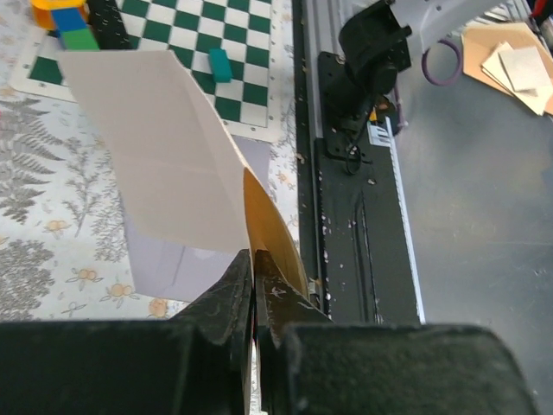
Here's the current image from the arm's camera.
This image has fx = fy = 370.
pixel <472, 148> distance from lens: 62.6cm
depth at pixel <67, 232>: 36.9cm
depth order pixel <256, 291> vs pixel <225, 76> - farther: pixel <225, 76>
